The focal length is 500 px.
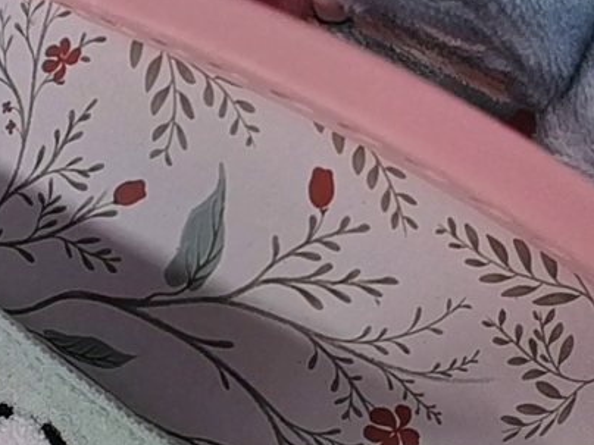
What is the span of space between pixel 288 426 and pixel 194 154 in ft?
0.243

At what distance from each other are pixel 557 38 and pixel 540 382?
8.5cm

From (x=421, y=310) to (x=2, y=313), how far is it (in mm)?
109

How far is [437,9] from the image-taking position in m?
0.076

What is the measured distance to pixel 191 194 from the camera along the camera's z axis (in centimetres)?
12.5

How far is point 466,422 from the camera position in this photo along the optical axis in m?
0.116

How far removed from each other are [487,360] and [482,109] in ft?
0.198

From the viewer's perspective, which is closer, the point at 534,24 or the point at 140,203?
the point at 534,24

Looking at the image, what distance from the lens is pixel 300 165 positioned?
122 millimetres

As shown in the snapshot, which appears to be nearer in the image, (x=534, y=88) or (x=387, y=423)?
(x=534, y=88)

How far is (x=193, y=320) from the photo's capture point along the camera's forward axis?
125mm

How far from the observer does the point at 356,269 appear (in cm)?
12.0

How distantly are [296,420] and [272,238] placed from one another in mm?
47

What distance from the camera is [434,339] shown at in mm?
117

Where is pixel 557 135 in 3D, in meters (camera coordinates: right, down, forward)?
(0.046, -0.016, 0.079)

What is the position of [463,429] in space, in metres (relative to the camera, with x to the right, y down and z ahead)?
(0.044, 0.052, 0.116)

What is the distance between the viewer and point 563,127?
79 mm

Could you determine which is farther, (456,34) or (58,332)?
(58,332)

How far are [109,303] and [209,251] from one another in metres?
0.032

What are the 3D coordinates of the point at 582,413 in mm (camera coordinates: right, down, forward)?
(77, 49, 112)

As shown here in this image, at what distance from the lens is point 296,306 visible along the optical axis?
122 millimetres
